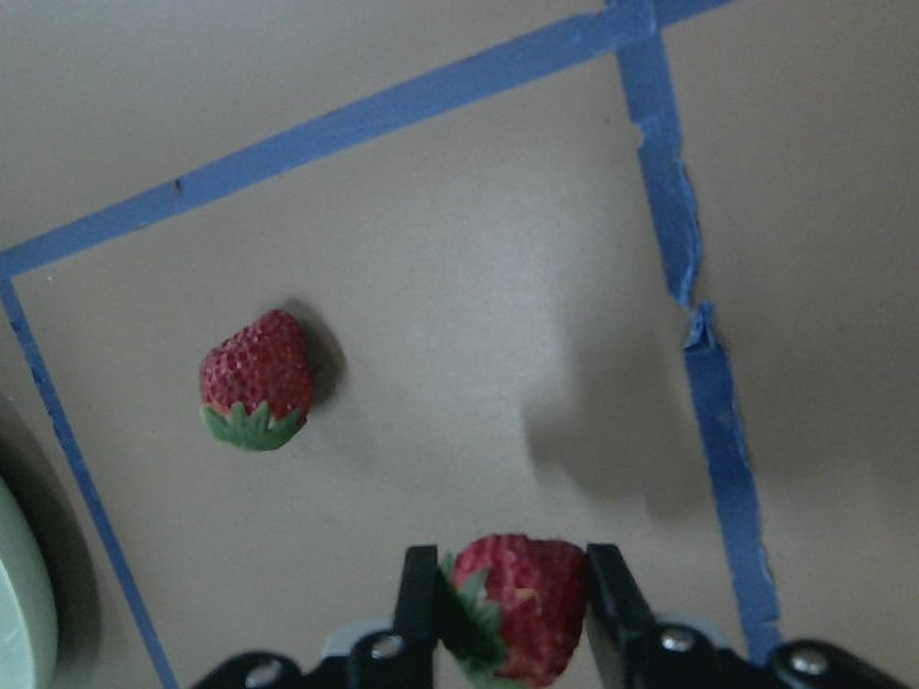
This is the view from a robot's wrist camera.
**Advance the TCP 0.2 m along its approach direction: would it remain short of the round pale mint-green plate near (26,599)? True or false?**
False.

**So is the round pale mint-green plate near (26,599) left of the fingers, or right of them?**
Left.

